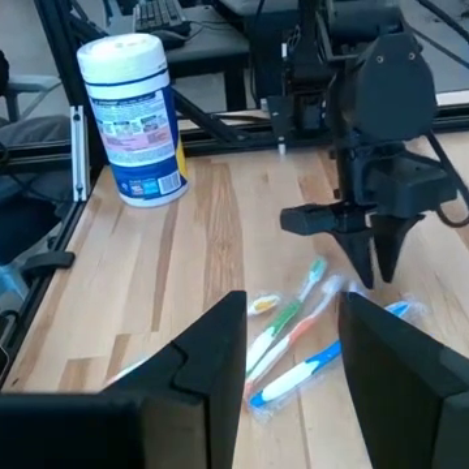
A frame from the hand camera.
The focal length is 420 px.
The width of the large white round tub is 10.1 centimeters.
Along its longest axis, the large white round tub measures 22.5 centimeters.
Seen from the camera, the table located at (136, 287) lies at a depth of 48.9 centimeters.
